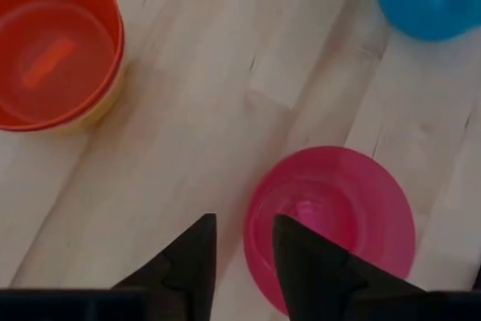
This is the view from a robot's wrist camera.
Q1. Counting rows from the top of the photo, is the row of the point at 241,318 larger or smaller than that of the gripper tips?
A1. Larger.

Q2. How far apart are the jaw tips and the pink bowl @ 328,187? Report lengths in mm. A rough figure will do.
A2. ~160 mm.

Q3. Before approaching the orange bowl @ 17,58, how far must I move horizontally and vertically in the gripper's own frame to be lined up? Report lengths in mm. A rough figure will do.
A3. 157 mm to the left, then 60 mm up.

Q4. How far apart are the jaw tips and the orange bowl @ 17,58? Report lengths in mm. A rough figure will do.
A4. ~219 mm.

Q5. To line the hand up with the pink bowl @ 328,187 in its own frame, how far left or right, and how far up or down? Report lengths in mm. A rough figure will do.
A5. 76 mm to the right, then 38 mm down.

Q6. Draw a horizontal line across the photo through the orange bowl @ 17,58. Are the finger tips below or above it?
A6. Below.

